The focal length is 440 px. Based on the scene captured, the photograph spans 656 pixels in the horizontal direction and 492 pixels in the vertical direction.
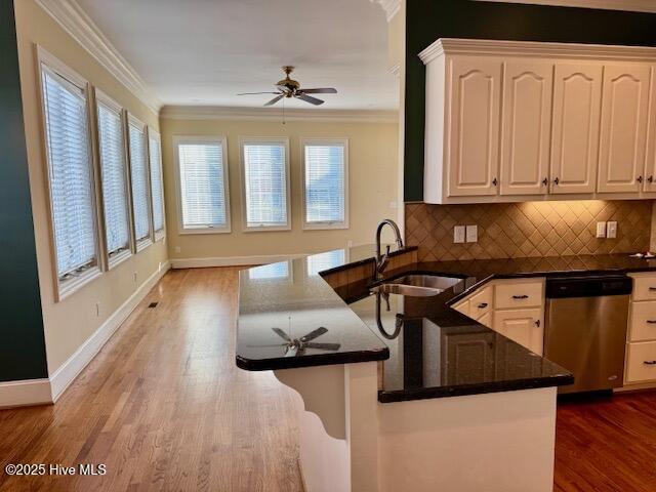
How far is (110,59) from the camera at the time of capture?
4578mm

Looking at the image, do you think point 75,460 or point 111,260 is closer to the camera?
point 75,460

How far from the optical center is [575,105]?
2984 millimetres

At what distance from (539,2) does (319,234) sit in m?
5.82

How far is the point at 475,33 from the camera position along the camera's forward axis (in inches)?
125

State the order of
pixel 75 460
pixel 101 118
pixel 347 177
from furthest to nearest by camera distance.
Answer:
pixel 347 177
pixel 101 118
pixel 75 460

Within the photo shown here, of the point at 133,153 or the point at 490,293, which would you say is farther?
the point at 133,153

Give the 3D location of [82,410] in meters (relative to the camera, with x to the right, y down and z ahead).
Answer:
(-1.63, 1.09, 2.91)

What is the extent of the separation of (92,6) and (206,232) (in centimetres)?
489

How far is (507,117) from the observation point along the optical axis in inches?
115

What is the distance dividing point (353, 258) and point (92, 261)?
2.69 metres

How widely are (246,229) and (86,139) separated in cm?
437

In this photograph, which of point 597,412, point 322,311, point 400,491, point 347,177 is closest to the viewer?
point 400,491

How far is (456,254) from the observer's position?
337 centimetres

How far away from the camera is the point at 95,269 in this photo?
4.06m

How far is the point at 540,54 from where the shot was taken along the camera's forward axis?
2.89 metres

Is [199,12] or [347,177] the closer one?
[199,12]

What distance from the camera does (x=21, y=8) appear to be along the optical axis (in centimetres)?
276

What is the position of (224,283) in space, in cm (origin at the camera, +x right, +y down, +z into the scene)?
(-159, 58, 677)

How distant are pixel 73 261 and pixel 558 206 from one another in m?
3.88

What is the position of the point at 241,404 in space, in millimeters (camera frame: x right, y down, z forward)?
(-589, 1076, 2979)

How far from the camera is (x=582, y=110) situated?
9.84 feet

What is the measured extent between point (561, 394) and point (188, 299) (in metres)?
4.46
